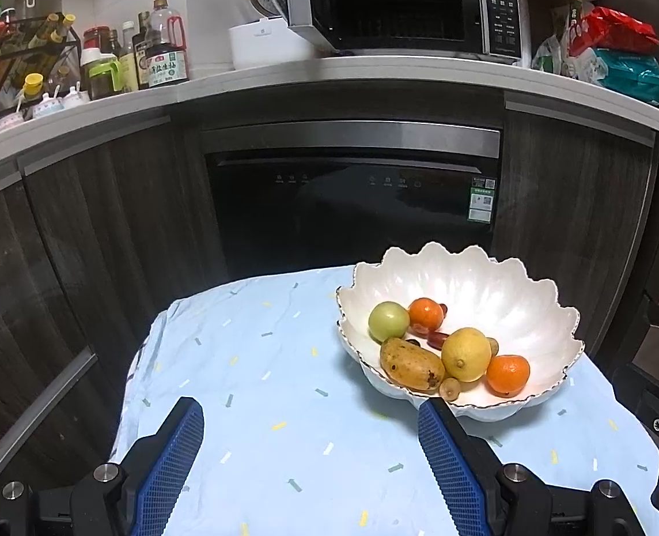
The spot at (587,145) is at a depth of 19 inches.
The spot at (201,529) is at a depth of 8 inches.
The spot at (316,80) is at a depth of 22 inches.
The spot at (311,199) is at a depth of 27 inches.
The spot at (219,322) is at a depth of 18 inches.
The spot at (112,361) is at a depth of 22 inches.
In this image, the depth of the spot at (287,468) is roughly 11 inches.
